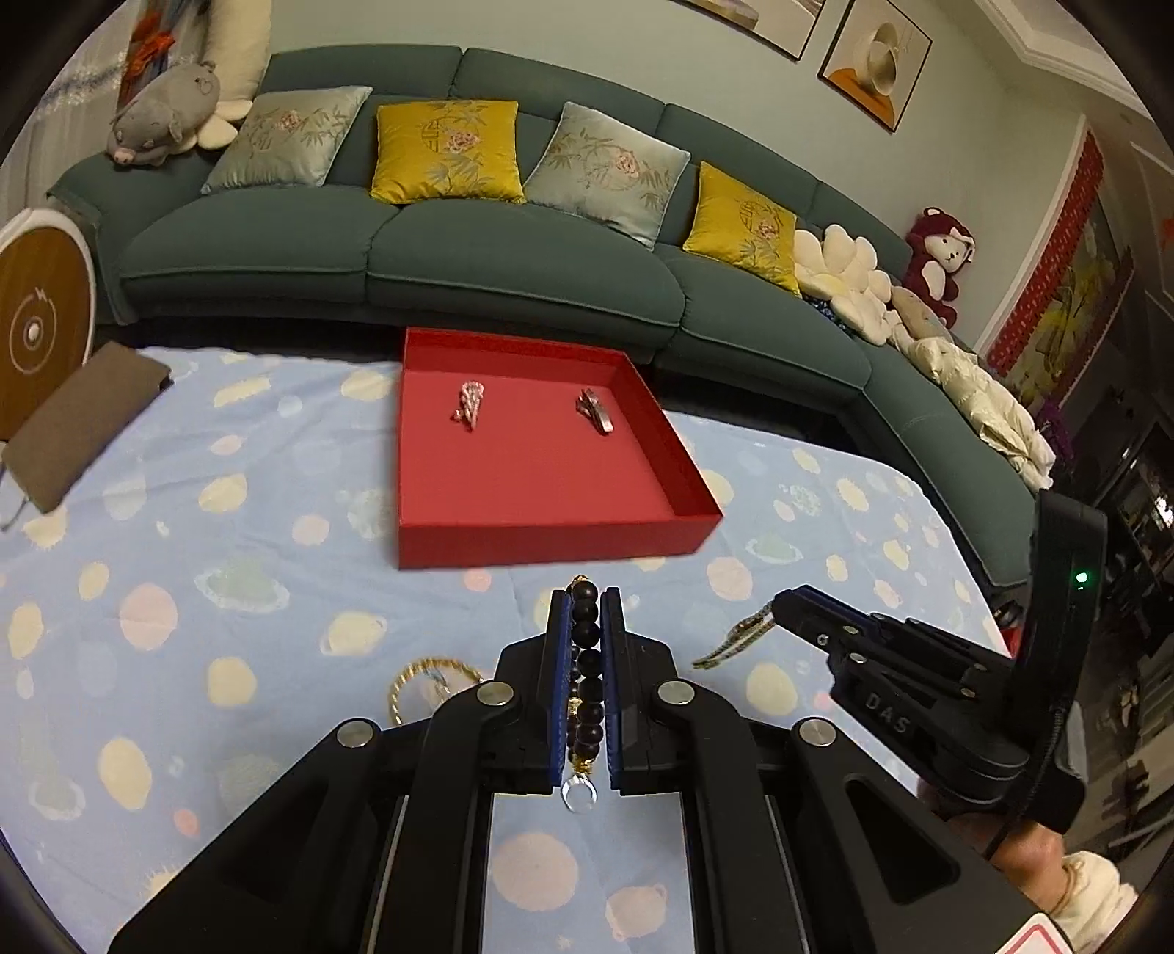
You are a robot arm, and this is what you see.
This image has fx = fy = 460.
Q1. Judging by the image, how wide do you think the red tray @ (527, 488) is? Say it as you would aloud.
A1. twenty-five centimetres

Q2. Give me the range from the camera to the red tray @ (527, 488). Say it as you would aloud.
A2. thirty-seven centimetres

